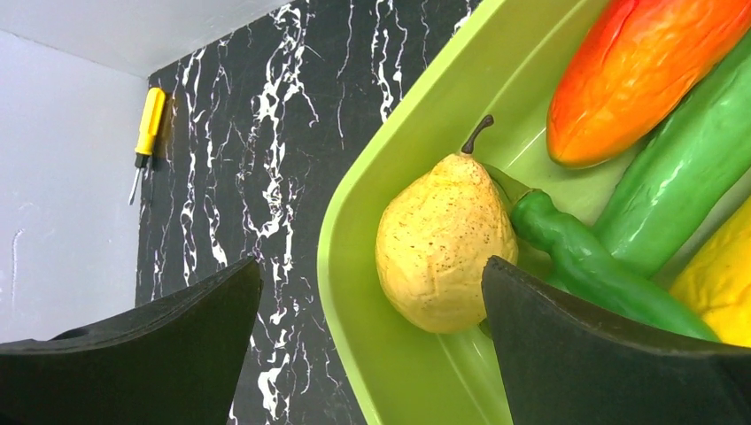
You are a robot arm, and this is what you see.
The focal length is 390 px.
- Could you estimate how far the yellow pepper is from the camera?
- approximately 13.8 cm
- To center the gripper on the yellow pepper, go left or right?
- right
